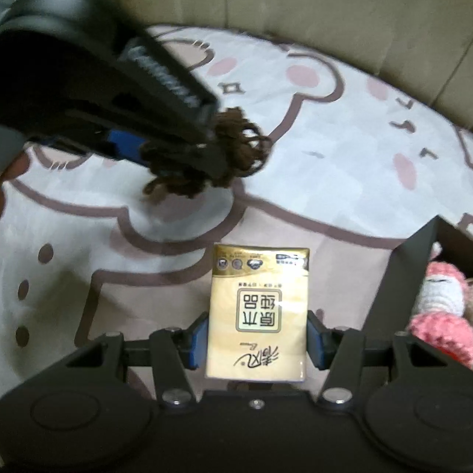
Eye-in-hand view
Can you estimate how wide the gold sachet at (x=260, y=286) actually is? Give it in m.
about 0.043 meters
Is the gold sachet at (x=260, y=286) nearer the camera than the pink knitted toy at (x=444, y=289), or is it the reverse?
the gold sachet
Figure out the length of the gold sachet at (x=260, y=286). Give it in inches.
about 2.4 inches
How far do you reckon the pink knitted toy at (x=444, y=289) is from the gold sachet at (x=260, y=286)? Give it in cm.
about 13.7 centimeters
